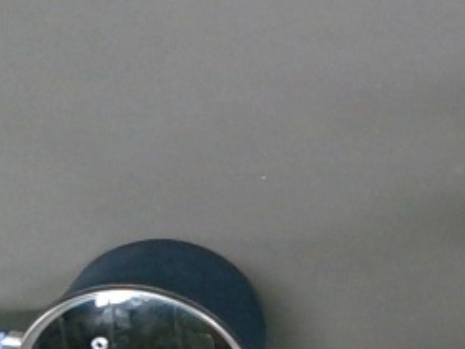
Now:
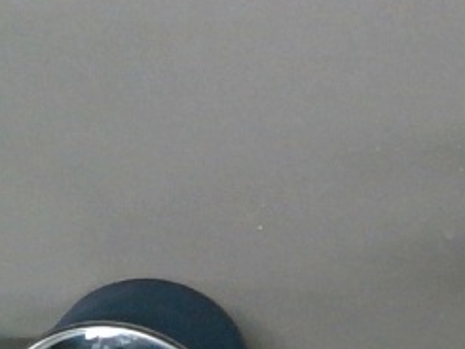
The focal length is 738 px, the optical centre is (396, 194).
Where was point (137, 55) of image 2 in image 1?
[120, 7]
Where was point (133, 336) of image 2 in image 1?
[145, 298]
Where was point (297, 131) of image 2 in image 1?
[293, 74]
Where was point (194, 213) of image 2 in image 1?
[195, 168]
